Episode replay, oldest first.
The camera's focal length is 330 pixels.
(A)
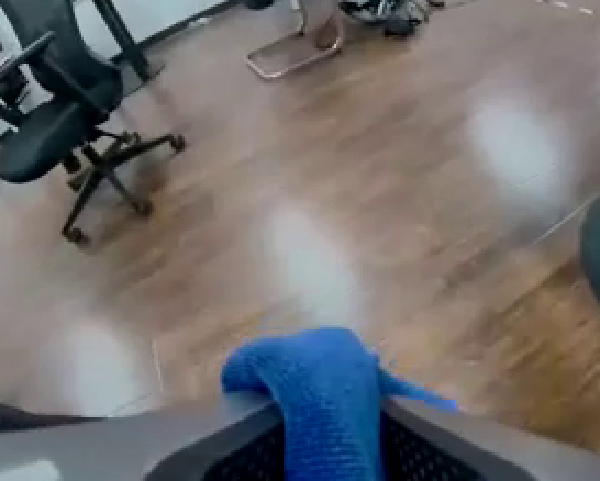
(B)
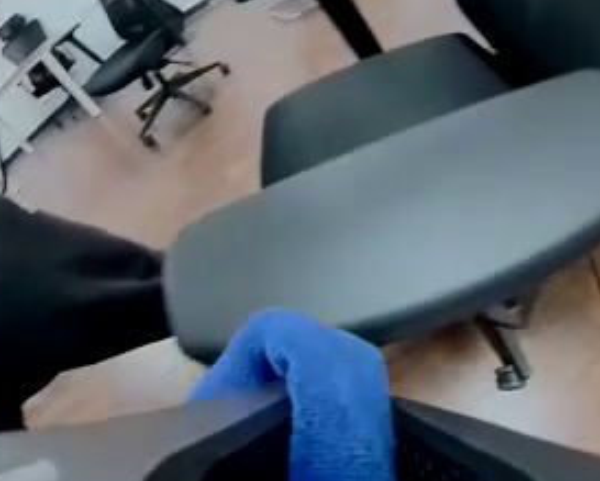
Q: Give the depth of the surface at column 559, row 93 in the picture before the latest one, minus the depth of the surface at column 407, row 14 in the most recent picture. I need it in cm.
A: -46.0
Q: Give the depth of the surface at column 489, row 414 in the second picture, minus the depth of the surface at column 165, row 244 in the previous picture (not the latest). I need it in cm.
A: -57.8
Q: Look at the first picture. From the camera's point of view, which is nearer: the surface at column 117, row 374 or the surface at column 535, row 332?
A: surface at column 535, row 332
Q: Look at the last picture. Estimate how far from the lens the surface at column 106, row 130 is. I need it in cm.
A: 225.0
